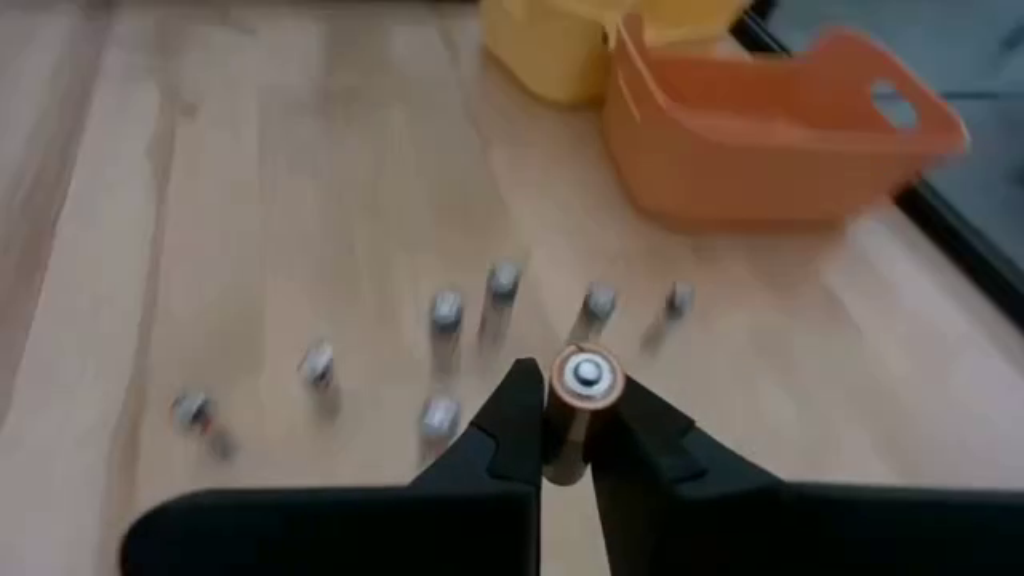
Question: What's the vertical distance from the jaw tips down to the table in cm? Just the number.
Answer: 12.5

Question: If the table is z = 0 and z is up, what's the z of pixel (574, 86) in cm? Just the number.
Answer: 2.0

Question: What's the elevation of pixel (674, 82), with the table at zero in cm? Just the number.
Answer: 3.2

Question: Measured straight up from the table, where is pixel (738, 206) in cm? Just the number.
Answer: 1.9

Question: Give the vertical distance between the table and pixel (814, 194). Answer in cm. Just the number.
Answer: 3.3

